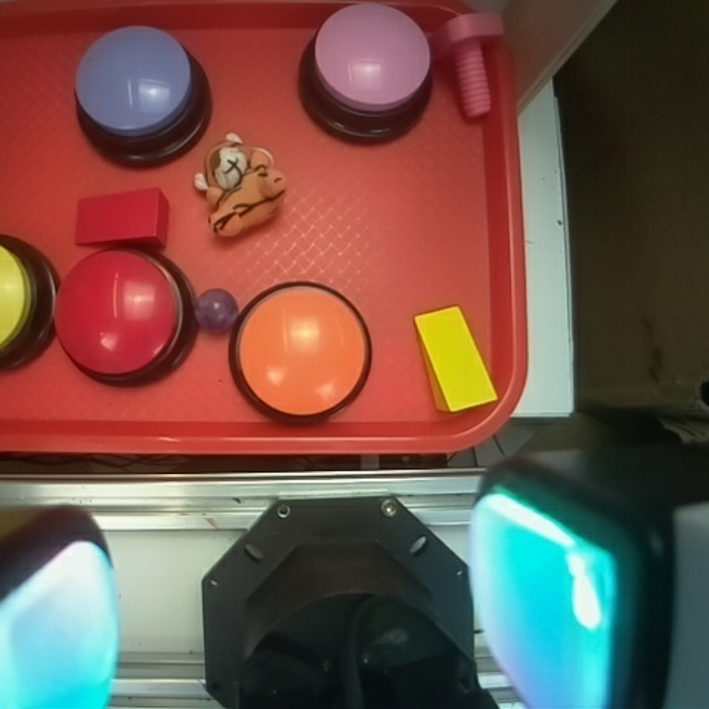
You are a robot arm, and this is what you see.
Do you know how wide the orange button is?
About 8.0 cm.
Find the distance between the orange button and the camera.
About 26.9 cm.
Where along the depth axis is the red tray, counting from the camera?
About 30.6 cm.
